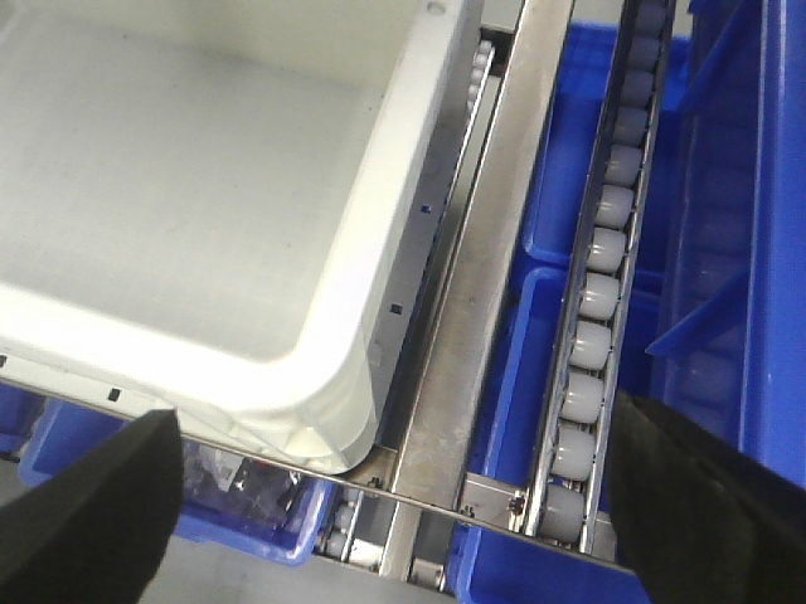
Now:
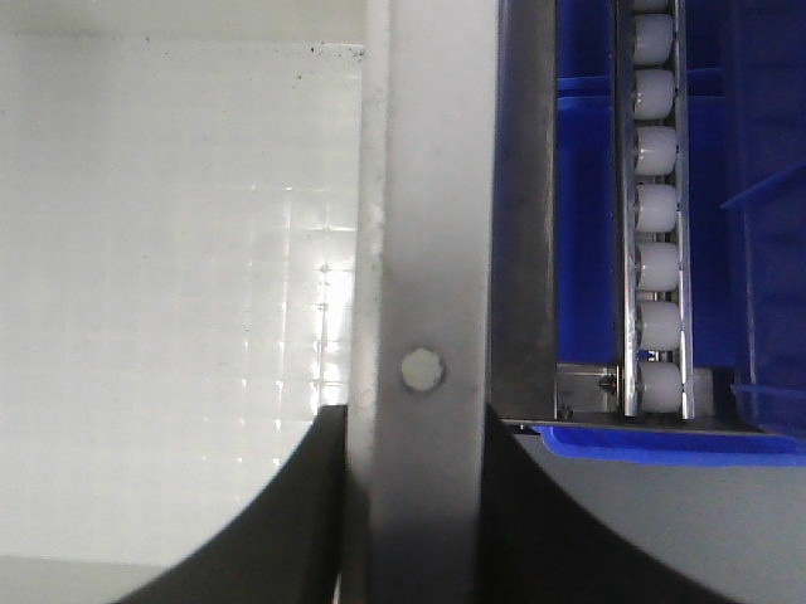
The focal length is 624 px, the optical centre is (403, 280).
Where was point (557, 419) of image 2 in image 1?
[456, 511]
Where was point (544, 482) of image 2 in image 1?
on the gripper
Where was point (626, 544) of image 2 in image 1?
on the gripper
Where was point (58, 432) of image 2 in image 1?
out of view
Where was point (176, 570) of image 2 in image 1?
on the gripper
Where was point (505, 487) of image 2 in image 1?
on the gripper
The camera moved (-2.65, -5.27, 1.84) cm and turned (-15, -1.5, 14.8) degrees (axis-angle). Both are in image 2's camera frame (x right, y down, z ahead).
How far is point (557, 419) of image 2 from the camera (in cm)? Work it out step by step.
In image 1: (456, 511)
Lens distortion: small
With the camera's turn undone = (456, 511) rotated by (15, 1.5, -14.8) degrees = (503, 318)
Parallax in y = 318 - 419 = -101 px
Pixels from centre = 318 - 280 = 38 px
Depth = (focal length × move down - pixels from centre × move ahead) / parallax = (624 × (-5.27) - 38 × 1.84) / (-101) = (-3288.48 - 69.92) / (-101) = -3358.4 / (-101) = 33.3 cm
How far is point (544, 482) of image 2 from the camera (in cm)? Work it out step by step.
In image 1: it moves with the camera, so can't triangulate
Depth by eye ≈ 9.5 cm
